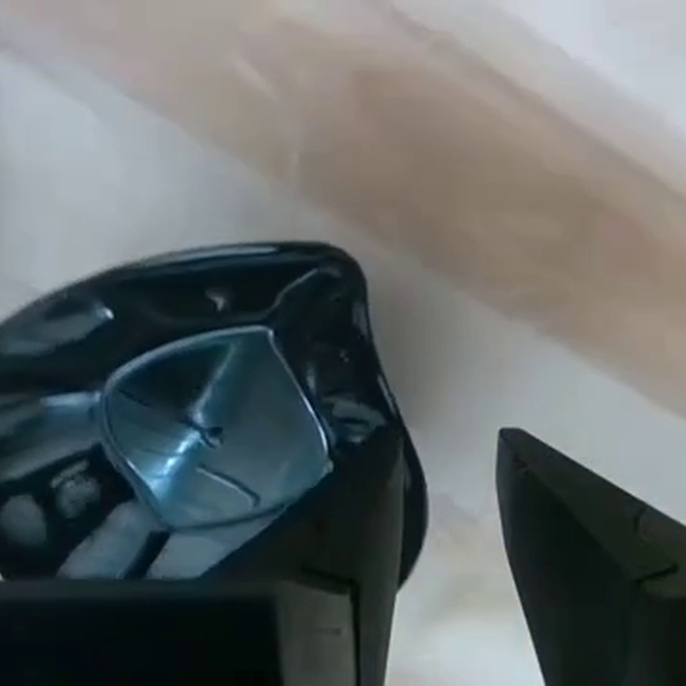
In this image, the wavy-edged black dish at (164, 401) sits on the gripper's left.
